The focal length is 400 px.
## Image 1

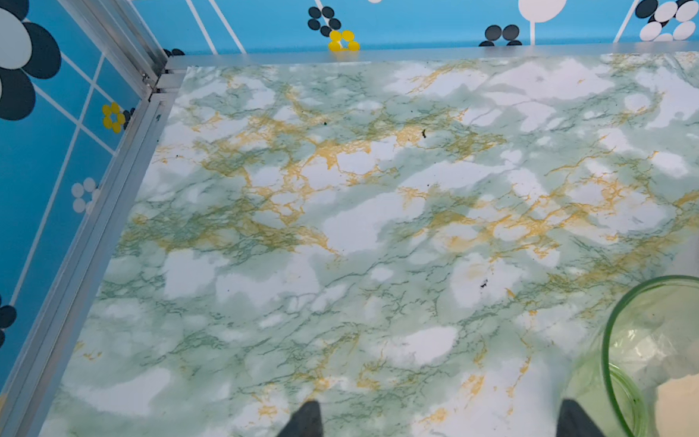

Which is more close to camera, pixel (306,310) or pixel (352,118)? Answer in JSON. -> {"estimate": "pixel (306,310)"}
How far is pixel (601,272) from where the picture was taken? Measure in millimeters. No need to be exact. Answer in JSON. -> {"estimate_mm": 300}
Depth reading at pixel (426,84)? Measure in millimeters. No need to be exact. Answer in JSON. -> {"estimate_mm": 423}
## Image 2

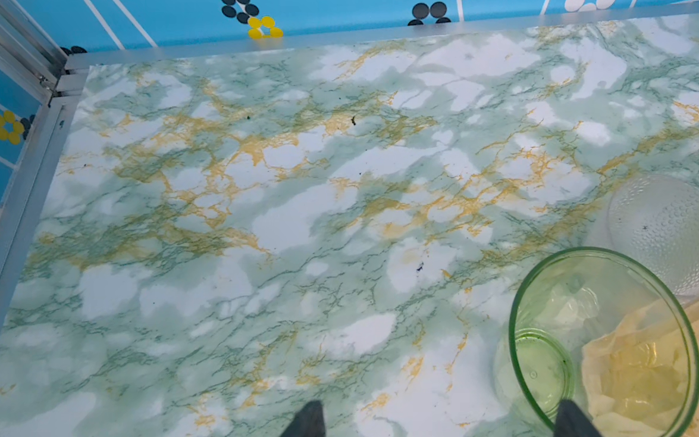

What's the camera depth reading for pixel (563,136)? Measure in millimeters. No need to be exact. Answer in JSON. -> {"estimate_mm": 360}
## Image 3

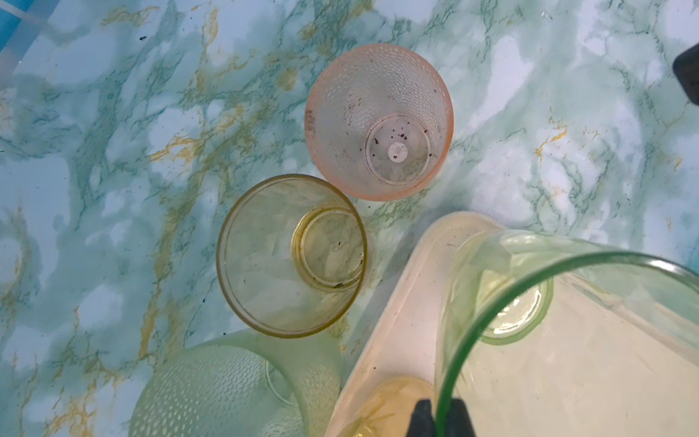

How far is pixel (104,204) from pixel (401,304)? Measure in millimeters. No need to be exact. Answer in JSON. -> {"estimate_mm": 216}
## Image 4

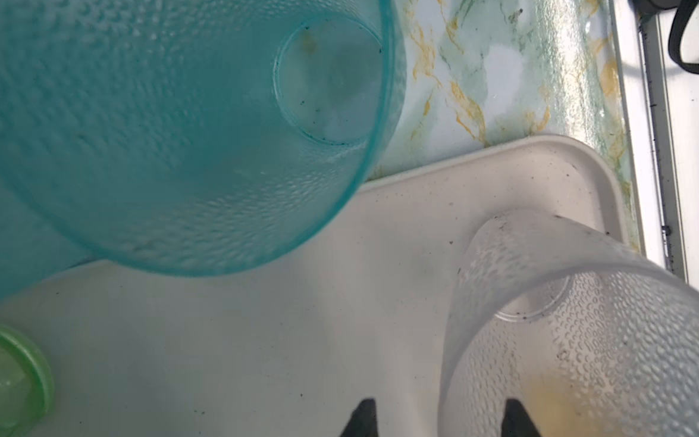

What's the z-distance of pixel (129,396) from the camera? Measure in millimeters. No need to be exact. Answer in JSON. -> {"estimate_mm": 240}
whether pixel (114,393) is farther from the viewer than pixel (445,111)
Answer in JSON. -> {"estimate": true}
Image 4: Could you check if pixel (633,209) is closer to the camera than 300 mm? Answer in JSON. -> {"estimate": true}
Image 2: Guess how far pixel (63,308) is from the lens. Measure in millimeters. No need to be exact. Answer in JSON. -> {"estimate_mm": 365}
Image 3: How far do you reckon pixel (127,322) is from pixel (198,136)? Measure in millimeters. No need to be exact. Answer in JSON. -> {"estimate_mm": 127}
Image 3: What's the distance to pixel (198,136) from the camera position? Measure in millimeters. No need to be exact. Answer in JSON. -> {"estimate_mm": 305}
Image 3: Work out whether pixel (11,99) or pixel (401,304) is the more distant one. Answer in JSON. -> {"estimate": "pixel (11,99)"}
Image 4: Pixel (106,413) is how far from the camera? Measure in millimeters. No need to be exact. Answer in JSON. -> {"estimate_mm": 246}
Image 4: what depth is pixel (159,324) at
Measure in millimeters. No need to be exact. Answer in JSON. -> {"estimate_mm": 225}
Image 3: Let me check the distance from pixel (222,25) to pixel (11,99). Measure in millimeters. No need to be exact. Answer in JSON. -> {"estimate_mm": 158}
